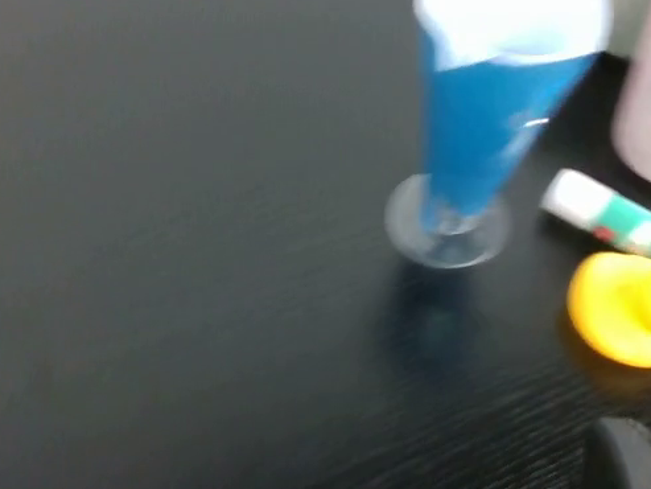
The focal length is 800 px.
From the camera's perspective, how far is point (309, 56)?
417mm

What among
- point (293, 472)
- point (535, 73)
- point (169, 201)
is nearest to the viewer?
point (535, 73)

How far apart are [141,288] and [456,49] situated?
17.0 cm

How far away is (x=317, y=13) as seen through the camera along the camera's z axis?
0.434 metres

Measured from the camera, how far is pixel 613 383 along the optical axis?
1.038ft

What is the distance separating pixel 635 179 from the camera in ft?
1.222

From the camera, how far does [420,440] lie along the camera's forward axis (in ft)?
0.998

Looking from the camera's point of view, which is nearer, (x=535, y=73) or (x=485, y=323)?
(x=535, y=73)

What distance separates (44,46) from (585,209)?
279 mm

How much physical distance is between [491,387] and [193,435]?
11.8 cm

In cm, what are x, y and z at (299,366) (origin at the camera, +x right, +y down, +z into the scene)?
(-1.1, 4.9, 32.1)

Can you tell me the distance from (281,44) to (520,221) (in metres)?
0.157

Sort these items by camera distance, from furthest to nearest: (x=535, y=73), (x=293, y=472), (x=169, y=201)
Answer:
1. (x=169, y=201)
2. (x=293, y=472)
3. (x=535, y=73)

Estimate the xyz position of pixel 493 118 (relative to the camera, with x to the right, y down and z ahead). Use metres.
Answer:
(0.053, -0.040, 0.255)

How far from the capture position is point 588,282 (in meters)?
0.321

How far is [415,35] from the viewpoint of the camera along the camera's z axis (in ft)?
1.395

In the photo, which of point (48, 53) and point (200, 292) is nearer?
point (200, 292)

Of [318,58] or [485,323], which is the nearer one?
[485,323]

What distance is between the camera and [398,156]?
1.246 feet

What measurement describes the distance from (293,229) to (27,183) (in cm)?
12.4

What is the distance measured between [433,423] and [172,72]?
221 millimetres

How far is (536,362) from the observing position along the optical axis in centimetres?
32.1

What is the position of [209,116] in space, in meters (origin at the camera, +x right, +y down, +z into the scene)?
(-0.056, -0.062, 0.394)
